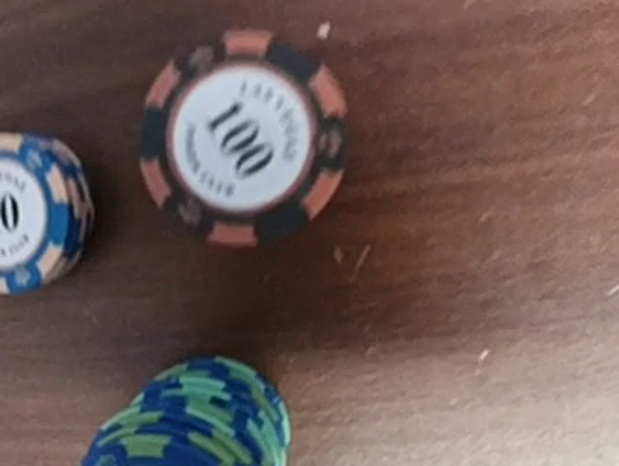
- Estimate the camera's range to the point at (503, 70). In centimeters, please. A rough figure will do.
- 15 cm.
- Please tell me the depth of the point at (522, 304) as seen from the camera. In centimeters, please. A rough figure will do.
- 15 cm.
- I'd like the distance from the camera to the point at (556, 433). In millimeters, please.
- 153 mm.
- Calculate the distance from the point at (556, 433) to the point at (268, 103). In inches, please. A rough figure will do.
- 4 in.
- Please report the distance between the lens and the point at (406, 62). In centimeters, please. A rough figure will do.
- 15 cm.
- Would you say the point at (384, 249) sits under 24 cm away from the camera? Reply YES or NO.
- YES.
